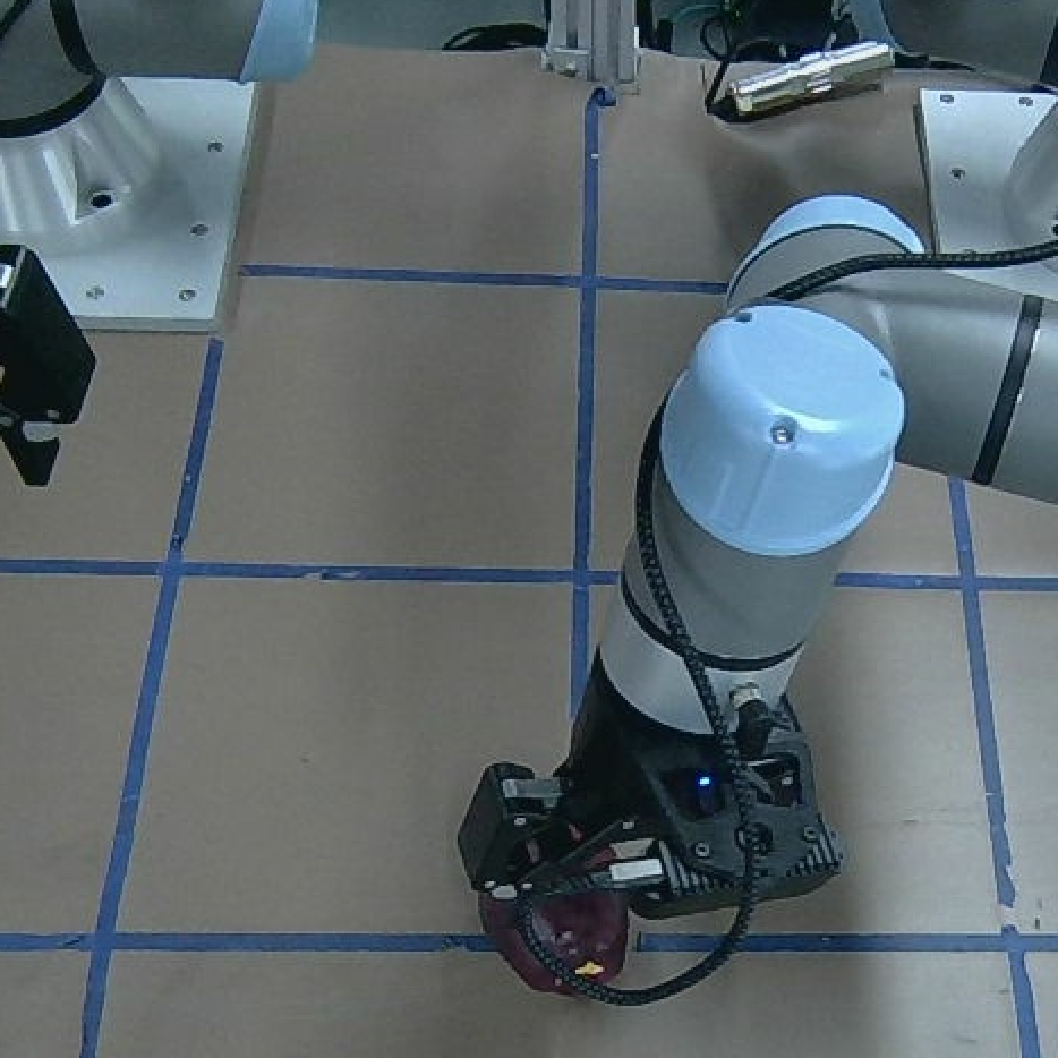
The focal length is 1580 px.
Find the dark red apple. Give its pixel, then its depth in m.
(587, 932), 0.785 m
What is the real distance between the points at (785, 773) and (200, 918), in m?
0.384
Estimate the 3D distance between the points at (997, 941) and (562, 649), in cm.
30.5
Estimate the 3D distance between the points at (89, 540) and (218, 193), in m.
0.291
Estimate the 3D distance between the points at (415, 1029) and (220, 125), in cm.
69.1
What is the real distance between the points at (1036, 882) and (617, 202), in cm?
57.9
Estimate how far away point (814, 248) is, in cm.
60.0
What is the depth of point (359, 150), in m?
1.150
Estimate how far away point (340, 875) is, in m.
0.867
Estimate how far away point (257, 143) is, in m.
1.141
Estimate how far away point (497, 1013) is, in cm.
83.0
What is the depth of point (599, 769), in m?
0.640
